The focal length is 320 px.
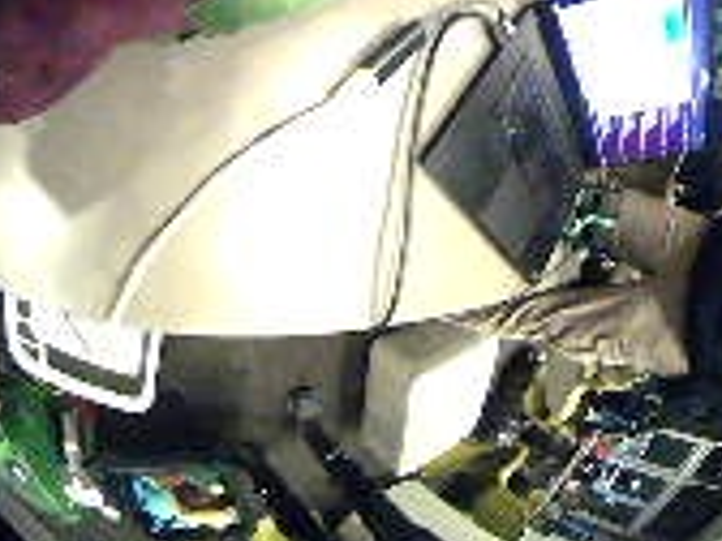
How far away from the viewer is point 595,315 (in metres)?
0.671

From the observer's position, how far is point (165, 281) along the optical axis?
0.683 feet

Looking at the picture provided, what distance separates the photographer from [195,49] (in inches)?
5.90

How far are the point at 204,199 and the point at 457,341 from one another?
3.982 feet

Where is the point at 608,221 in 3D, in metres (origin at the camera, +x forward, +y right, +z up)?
(0.516, 0.468, 0.053)

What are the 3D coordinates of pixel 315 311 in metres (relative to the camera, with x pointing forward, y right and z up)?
(0.285, -0.037, -0.035)

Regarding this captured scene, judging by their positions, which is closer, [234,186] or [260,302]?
[234,186]

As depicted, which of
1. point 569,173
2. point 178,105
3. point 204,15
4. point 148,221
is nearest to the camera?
point 204,15

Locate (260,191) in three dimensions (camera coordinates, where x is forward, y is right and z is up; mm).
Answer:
(214, -68, 48)

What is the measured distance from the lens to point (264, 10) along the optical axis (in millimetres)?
133

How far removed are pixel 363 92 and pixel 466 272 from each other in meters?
0.260

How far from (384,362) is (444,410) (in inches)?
12.58

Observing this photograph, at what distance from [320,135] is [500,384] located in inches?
100.11

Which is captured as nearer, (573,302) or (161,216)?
(161,216)

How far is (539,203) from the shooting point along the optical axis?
0.413 m

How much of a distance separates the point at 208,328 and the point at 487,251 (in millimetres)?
322

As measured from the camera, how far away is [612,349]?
643 millimetres

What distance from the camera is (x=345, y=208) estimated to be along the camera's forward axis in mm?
256

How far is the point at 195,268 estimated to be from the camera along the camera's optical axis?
215 mm

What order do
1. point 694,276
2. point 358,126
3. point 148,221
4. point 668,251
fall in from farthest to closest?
point 668,251, point 694,276, point 358,126, point 148,221

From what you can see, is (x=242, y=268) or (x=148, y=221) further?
(x=242, y=268)

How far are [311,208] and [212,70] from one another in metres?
0.117

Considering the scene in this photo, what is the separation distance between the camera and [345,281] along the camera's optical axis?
0.947 ft
